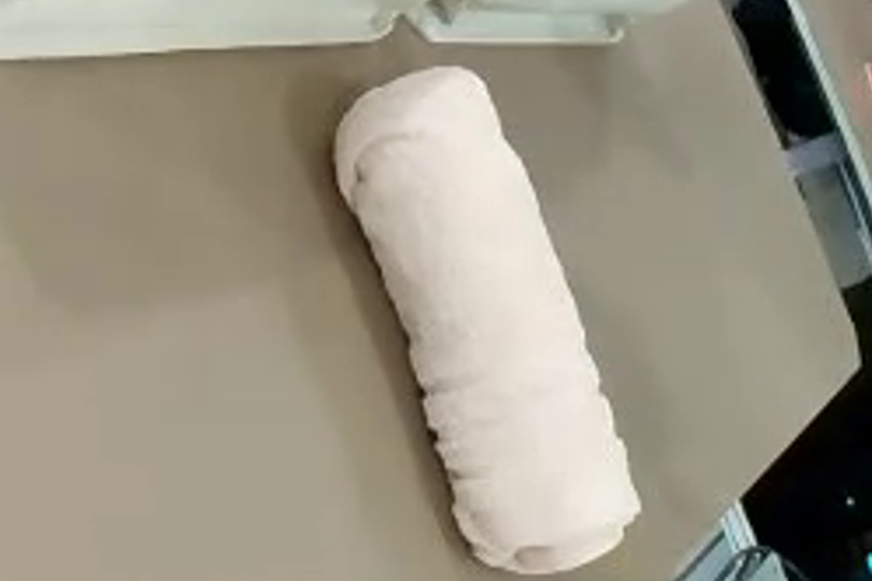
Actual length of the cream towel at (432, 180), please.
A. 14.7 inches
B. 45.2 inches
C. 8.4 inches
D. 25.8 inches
C
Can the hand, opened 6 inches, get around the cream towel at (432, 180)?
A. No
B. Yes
B
